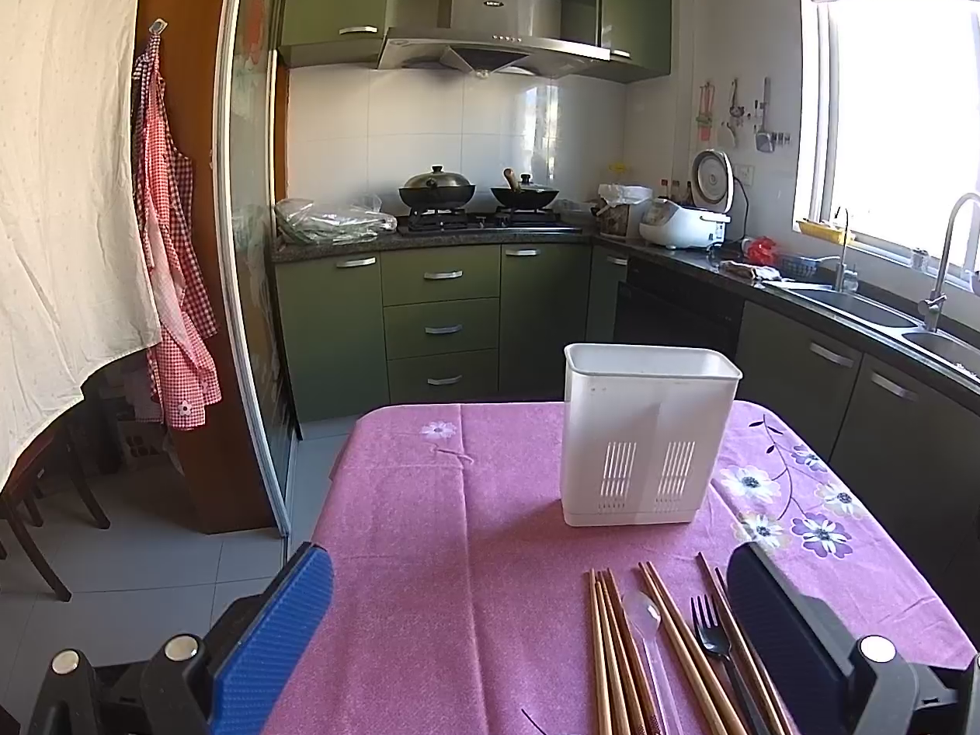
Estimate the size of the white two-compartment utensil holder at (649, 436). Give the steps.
Physical size ≈ 16.5 cm
Edges: (647, 525), (653, 346)
Size in pixels = √((653 - 647)² + (525 - 346)²) = 179 px
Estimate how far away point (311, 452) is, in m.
1.775
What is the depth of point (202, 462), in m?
1.173
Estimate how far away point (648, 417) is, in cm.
37.6
